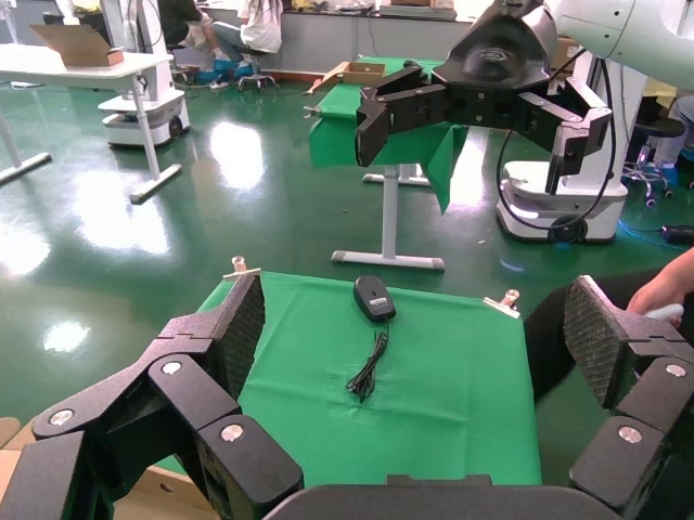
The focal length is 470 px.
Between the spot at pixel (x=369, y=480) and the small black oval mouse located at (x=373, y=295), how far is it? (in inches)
Estimated: 12.6 inches.

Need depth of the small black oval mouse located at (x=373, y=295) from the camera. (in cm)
About 82.1 centimeters from the camera.

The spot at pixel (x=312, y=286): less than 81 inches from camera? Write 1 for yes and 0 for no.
1

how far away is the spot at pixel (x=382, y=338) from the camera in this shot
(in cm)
It's about 76.0 centimeters away.

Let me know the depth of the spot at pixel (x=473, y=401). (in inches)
Maybe 26.8 inches.

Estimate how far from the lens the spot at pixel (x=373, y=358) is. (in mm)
724 millimeters or so.

